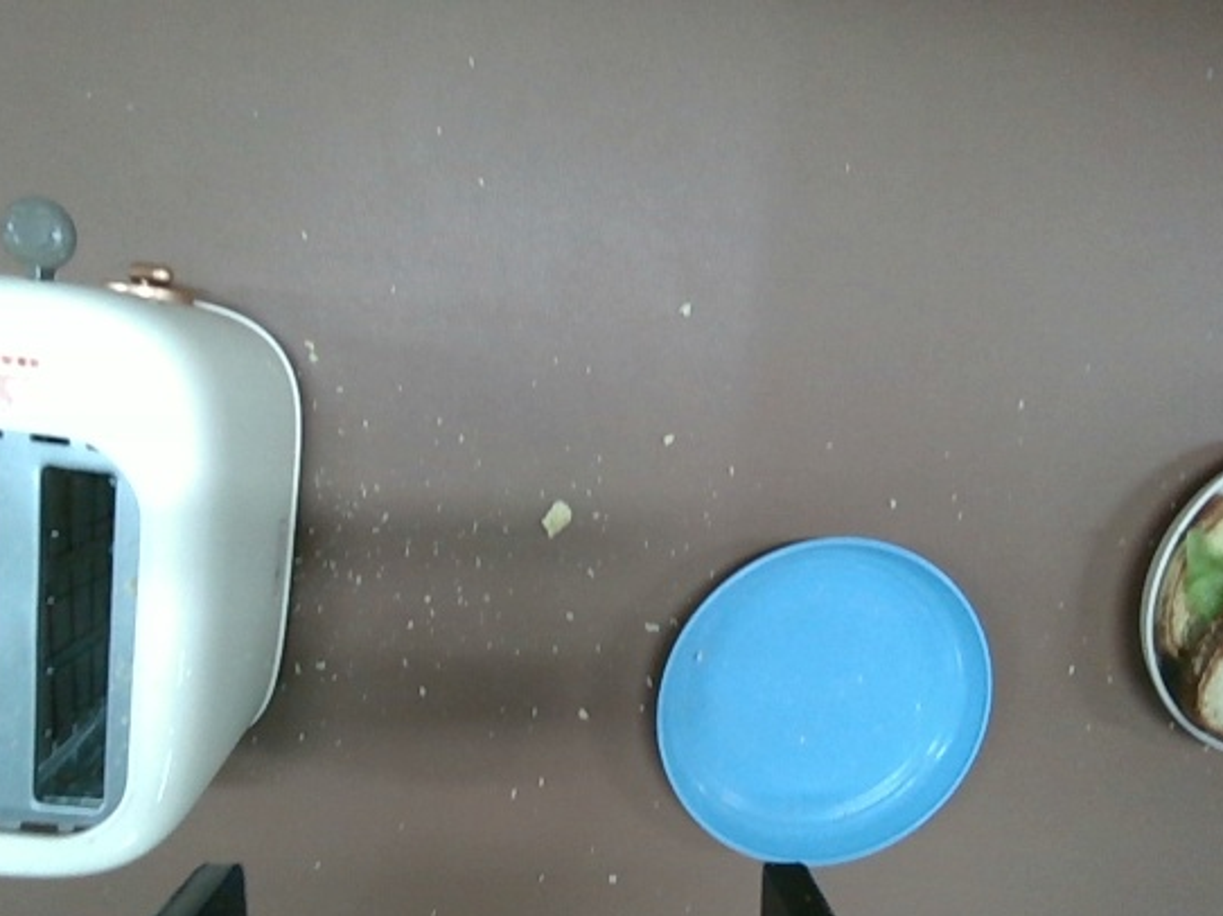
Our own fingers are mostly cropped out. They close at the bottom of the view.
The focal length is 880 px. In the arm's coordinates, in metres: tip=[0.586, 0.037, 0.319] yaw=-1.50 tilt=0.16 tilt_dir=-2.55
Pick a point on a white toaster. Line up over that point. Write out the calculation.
White toaster: at (66, 461)
Where the gripper would land: (493, 530)
Gap right in the image ≈ -0.147 m
Gap up in the image ≈ 0.063 m
Image right, in the arm's axes = (cos(yaw), sin(yaw)) = (cos(-1.50), sin(-1.50)) = (0.071, -0.997)
Image up, in the arm's axes = (-sin(yaw), cos(yaw)) = (0.997, 0.071)
Move = gap right × image right + gap up × image up = -0.147 × (0.071, -0.997) + 0.063 × (0.997, 0.071) = (0.052, 0.151) m
Target = tip + move = (0.586, 0.037) + (0.052, 0.151) = (0.638, 0.188) m
Length of the move = √(0.052² + 0.151²) = 0.160 m
Already lined up (within 0.02 m)? 0.160 ≥ 0.02, so no
